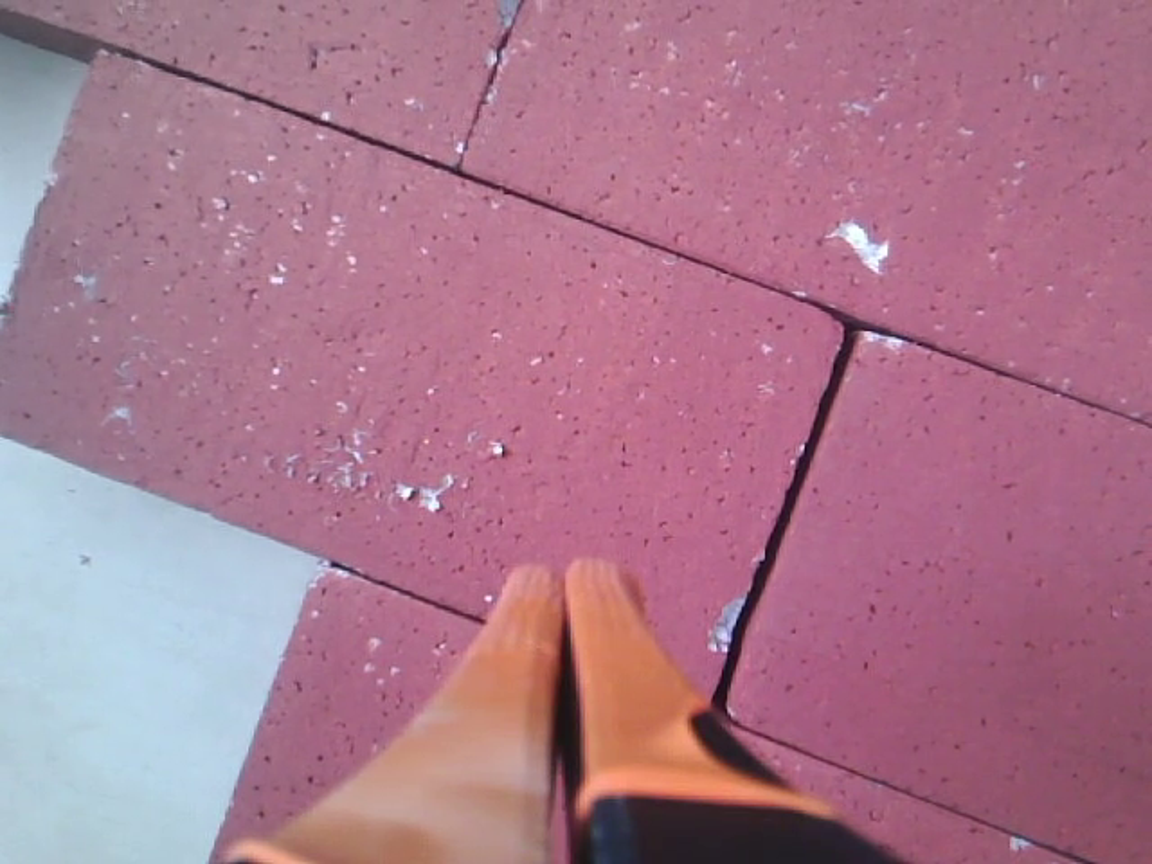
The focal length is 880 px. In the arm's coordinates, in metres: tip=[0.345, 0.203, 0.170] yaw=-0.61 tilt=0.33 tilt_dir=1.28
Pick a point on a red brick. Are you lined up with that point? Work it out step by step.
Red brick: pixel (249, 368)
Spot straight below the gripper: (616, 485)
Gap right in the image ≈ -0.109 m
Gap up in the image ≈ 0.032 m
Image right, in the arm's axes = (cos(yaw), sin(yaw)) = (cos(-0.61), sin(-0.61)) = (0.820, -0.573)
Image up, in the arm's axes = (-sin(yaw), cos(yaw)) = (0.573, 0.820)
Move = gap right × image right + gap up × image up = -0.109 × (0.820, -0.573) + 0.032 × (0.573, 0.820) = (-0.071, 0.089) m
New position = tip + move = (0.345, 0.203) + (-0.071, 0.089) = (0.274, 0.292) m
Distance to move = √((-0.071)² + 0.089²) = 0.114 m
Lined up (within 0.02 m)? 0.114 ≥ 0.02, so no
